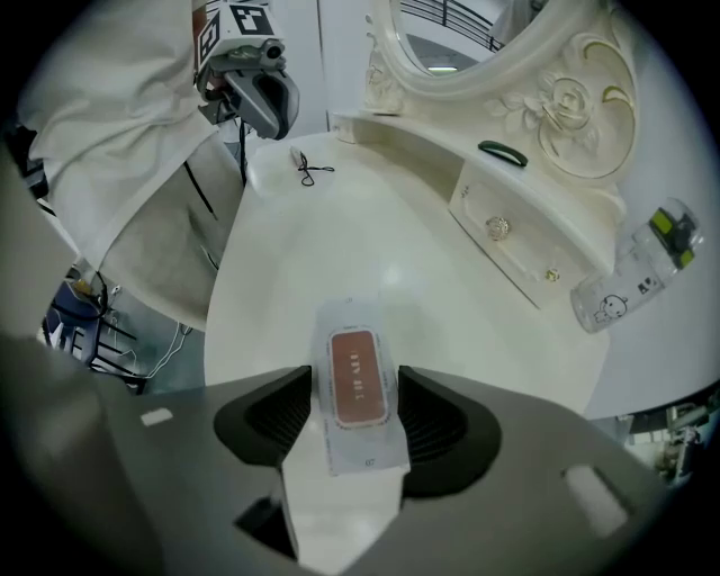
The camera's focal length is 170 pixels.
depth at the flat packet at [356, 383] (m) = 0.10
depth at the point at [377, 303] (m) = 0.14
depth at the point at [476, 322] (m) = 0.13
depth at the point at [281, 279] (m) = 0.15
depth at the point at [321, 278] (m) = 0.15
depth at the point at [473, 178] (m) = 0.15
